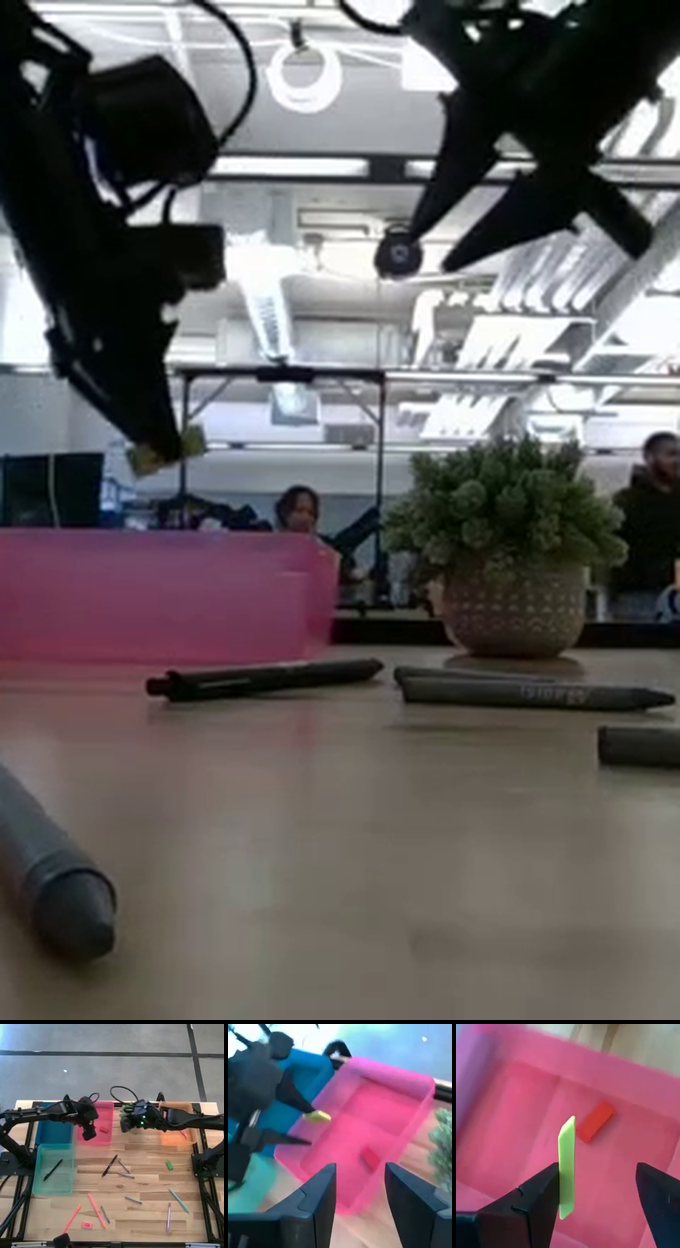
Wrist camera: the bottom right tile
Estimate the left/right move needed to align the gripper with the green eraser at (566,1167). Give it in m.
Close to 0.018 m to the left.
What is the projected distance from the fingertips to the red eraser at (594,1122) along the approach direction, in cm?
12.4 cm forward.
